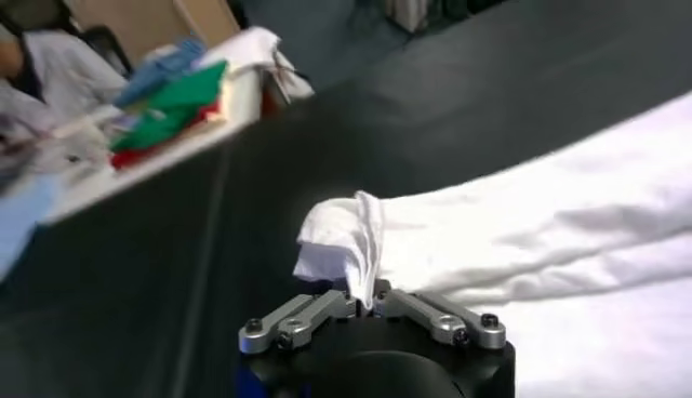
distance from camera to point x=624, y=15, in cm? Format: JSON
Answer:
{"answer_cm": 38.2}
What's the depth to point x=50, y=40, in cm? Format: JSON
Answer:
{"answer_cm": 134.7}
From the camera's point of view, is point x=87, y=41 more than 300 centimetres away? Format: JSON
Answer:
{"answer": false}
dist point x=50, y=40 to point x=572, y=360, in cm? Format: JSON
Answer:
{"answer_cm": 184.2}
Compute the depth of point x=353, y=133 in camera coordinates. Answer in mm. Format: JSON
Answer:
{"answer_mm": 440}
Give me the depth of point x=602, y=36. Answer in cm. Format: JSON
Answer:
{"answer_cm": 37.5}
